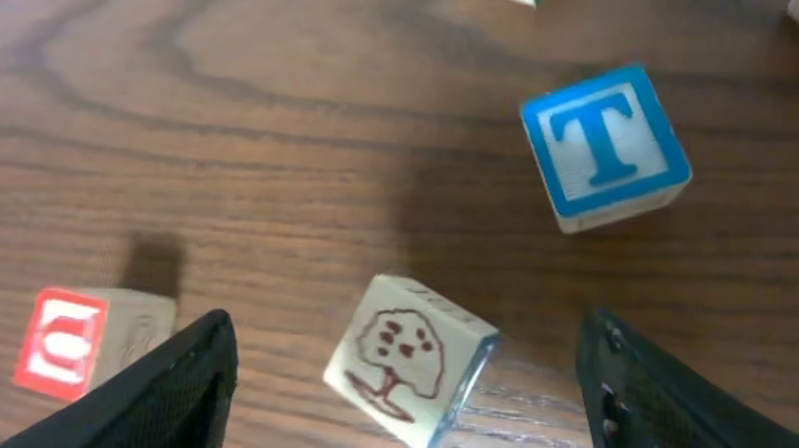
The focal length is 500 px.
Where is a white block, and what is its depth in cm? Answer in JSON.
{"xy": [612, 163], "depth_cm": 11.2}
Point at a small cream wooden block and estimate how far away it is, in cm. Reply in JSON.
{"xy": [414, 349], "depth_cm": 11.7}
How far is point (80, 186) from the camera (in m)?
0.21
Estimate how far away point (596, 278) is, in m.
0.14
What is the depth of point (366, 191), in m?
0.17
